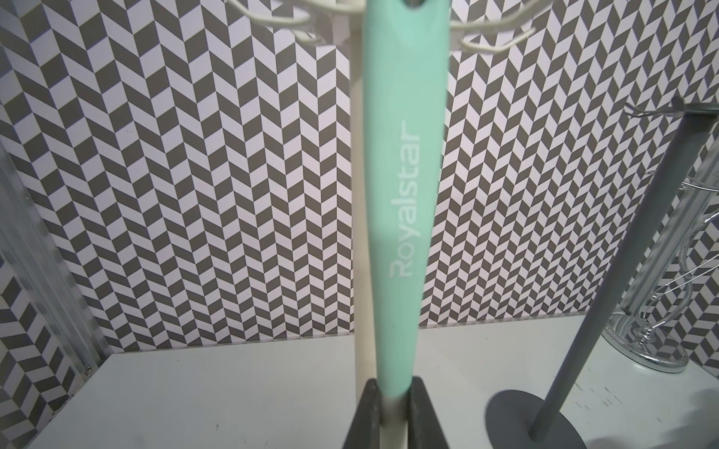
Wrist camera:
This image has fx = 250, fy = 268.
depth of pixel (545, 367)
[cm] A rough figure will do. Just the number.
47
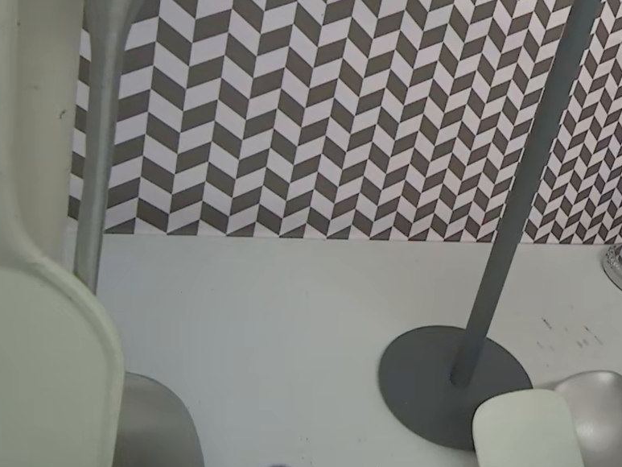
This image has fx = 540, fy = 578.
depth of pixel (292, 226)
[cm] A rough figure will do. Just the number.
65
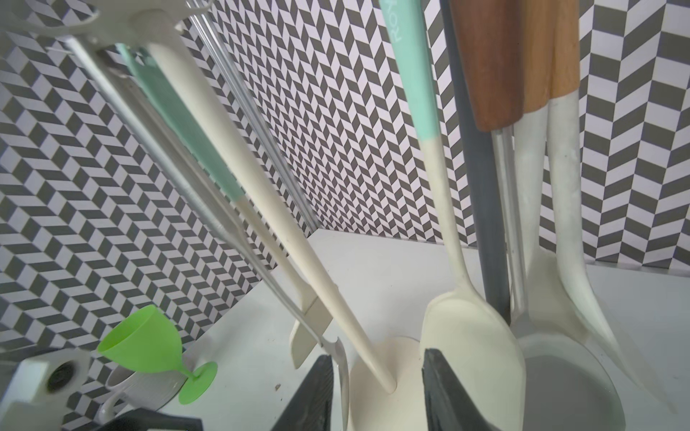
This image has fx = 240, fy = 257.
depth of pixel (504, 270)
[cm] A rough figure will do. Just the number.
17
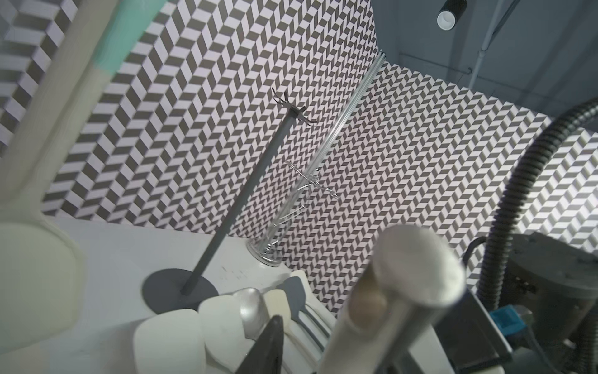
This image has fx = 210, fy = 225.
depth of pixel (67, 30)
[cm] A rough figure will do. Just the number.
12
